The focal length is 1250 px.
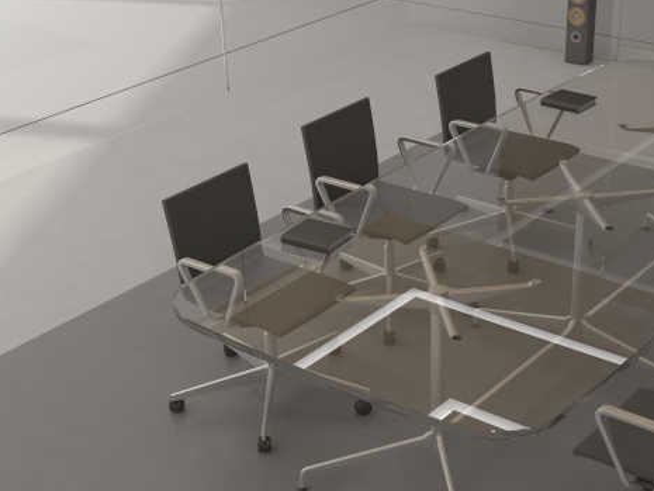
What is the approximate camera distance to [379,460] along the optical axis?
423 centimetres

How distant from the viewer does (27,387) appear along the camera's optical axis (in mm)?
4762

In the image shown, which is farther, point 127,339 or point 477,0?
point 477,0

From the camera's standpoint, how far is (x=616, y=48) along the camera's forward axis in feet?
26.5

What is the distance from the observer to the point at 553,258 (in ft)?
13.0

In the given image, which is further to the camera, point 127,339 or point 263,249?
point 127,339

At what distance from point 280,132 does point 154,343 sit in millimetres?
2426

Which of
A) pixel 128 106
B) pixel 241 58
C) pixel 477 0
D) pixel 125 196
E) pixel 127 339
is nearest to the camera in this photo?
pixel 127 339

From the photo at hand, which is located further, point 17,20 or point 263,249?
point 17,20

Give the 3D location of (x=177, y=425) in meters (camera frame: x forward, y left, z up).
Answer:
(4.48, 0.54, -0.65)

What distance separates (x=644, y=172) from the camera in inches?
180

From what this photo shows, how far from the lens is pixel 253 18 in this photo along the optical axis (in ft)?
25.9

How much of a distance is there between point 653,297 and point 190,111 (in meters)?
4.36

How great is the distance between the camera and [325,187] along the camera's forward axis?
5.05 meters

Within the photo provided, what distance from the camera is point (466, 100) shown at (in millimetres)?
5612

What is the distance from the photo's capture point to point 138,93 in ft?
23.9

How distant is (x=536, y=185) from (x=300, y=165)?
2402 millimetres

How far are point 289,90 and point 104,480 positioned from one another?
409cm

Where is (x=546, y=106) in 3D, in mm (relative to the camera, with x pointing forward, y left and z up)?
(5243, -921, 583)

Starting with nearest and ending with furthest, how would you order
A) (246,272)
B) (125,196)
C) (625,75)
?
(246,272)
(625,75)
(125,196)

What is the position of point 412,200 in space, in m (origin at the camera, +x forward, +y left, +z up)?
(4.42, -0.30, 0.16)

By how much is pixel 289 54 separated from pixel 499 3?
4.96 ft

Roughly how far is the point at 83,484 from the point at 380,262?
1255mm
